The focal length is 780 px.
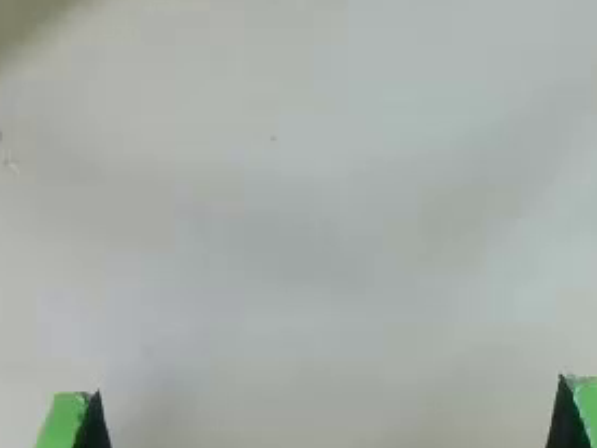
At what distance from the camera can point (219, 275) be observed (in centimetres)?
24.4

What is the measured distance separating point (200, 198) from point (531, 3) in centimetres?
12.2

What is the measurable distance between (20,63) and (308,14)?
10.1 cm

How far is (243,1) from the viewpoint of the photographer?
0.811ft

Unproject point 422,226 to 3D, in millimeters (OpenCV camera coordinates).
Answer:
(38, 1, 236)

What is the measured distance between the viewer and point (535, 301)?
0.753ft

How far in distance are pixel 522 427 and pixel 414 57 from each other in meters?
0.12

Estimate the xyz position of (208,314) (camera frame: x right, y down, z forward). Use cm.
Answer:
(-2.8, 2.8, 24.4)

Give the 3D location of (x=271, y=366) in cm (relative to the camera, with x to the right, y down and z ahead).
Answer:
(-0.8, 4.4, 24.0)

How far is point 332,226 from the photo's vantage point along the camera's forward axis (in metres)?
0.24

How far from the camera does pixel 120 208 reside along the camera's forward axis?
25.0 cm

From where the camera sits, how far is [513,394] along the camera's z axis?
0.23 metres

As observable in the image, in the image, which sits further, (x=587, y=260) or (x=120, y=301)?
(x=120, y=301)

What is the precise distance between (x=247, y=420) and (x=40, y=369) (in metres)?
0.07

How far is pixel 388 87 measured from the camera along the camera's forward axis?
239 millimetres

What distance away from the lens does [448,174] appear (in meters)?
0.23

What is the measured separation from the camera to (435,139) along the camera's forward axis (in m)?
0.24

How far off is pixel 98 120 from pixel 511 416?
0.16 m

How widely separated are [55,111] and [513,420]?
0.18 metres
